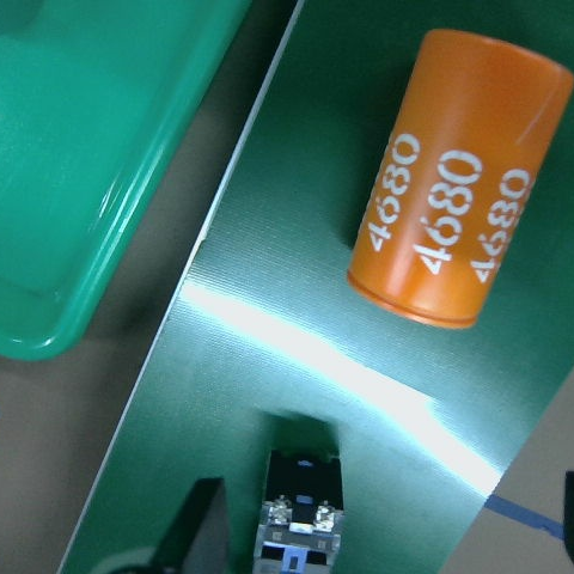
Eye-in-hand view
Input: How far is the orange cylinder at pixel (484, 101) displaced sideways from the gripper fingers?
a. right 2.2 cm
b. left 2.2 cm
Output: a. right 2.2 cm
